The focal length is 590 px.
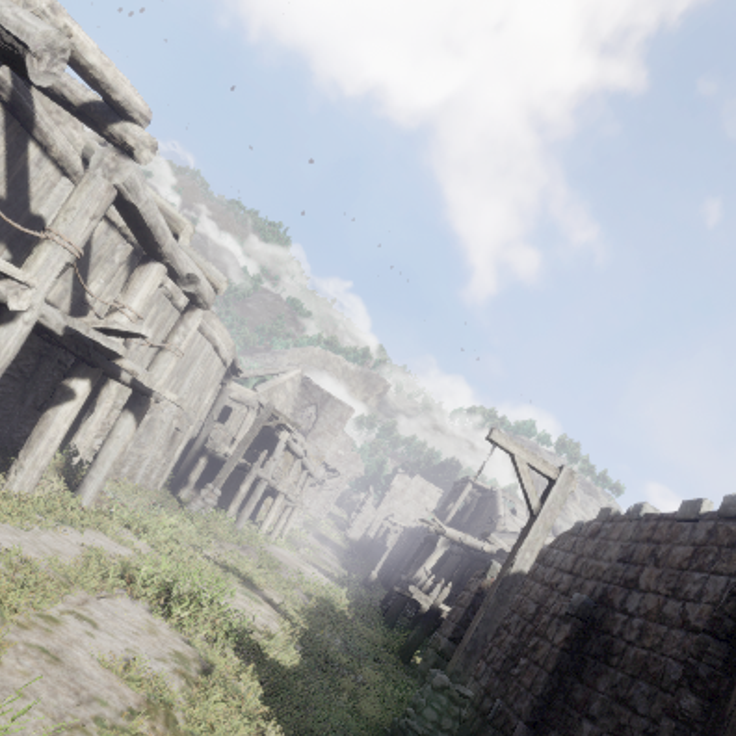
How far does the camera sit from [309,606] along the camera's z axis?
13663mm

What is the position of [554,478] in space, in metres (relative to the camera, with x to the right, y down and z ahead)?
(2.88, 1.74, 8.86)

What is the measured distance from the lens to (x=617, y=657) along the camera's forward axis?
830 centimetres

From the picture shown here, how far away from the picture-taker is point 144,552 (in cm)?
980

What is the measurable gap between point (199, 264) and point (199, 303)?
96 cm

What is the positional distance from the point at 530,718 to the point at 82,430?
12.2 meters

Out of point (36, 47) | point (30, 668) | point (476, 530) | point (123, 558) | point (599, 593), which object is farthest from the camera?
point (476, 530)

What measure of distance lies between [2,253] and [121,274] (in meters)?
3.42

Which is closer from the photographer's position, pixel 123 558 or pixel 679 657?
pixel 679 657

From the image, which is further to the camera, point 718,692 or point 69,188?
point 69,188

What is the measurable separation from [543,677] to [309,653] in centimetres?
413

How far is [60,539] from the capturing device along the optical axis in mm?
7764

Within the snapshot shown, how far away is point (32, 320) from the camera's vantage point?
306 inches

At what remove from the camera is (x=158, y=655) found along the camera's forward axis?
585cm

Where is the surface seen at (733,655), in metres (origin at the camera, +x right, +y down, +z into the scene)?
(4.48, 3.54, 6.73)

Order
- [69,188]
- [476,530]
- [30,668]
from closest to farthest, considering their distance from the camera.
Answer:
[30,668], [69,188], [476,530]

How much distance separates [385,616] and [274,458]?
8979 mm

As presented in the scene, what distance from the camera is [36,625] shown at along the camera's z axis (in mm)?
5092

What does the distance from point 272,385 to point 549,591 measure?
21.1 meters

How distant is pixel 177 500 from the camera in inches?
874

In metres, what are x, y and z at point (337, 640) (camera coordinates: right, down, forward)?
(-0.67, 6.09, 12.66)

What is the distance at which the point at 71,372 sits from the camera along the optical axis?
973cm

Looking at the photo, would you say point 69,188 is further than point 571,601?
Yes
